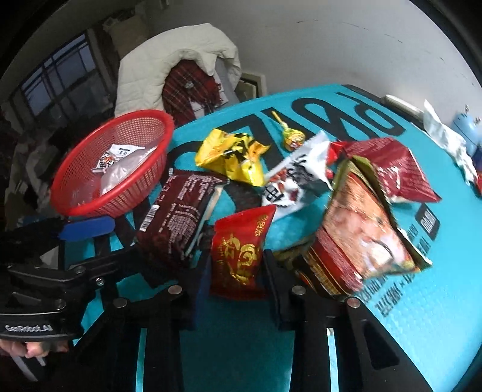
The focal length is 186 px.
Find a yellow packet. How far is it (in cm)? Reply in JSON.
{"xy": [235, 156], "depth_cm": 16.4}
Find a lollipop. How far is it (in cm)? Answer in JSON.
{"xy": [291, 140], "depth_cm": 18.9}
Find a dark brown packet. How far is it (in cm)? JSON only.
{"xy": [181, 217], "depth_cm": 14.2}
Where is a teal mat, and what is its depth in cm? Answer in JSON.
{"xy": [241, 347], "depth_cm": 9.9}
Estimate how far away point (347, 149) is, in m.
0.16
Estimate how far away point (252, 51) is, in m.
0.64
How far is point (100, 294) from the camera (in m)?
0.13
